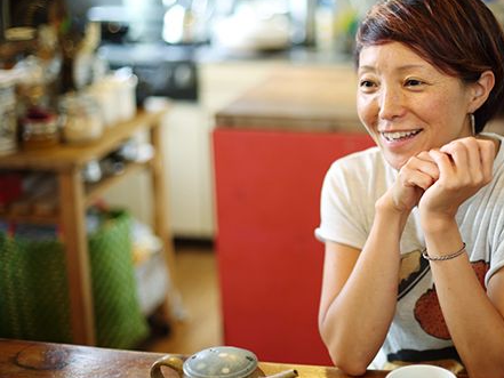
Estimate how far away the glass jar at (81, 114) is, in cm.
278.5
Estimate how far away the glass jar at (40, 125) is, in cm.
272.1
